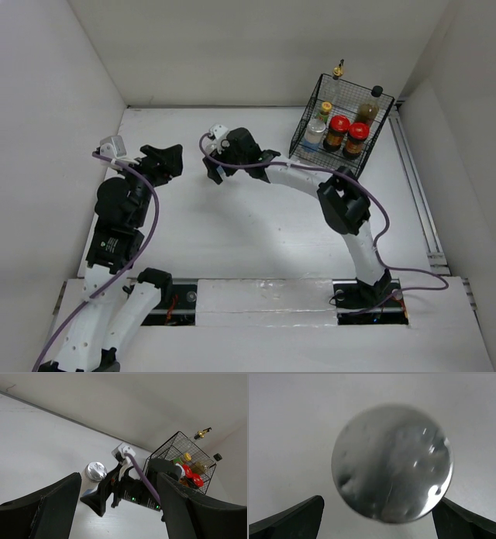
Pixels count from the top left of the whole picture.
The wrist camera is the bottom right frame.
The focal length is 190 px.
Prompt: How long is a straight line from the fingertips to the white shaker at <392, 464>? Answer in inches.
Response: ~2.8 inches

